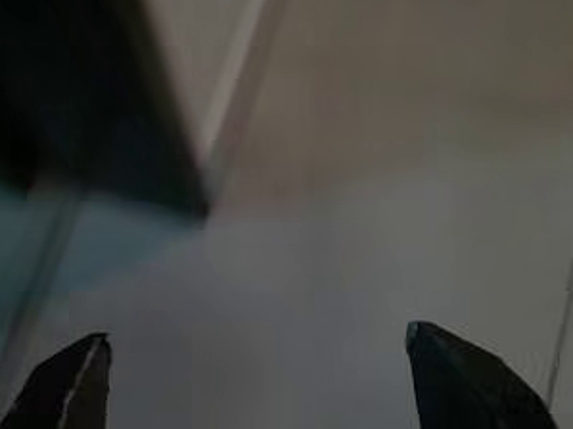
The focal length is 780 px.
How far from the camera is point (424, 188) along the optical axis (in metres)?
0.852

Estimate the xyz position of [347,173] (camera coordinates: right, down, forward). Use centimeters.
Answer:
(6.5, -4.3, 86.0)

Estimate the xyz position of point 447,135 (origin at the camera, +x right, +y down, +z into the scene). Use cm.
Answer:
(17.0, -8.3, 87.1)

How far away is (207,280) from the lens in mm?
825

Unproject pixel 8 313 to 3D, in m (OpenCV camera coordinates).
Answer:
(-0.296, 0.106, 0.816)

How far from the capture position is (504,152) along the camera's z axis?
86.3 centimetres

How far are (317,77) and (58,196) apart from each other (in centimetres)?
31.6

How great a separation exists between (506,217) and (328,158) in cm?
19.2

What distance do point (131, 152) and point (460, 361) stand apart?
26.30 inches

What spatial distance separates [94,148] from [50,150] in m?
0.068

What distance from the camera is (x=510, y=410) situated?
87 millimetres

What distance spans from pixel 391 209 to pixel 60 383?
768 mm

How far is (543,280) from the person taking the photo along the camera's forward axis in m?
0.816

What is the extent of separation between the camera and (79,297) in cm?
82.1

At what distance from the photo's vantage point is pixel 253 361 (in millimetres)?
795

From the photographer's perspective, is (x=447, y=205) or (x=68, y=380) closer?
(x=68, y=380)

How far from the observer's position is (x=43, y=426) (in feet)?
0.266

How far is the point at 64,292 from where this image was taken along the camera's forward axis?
2.702 feet

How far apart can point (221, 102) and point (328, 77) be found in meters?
0.142

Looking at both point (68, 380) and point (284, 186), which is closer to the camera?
point (68, 380)
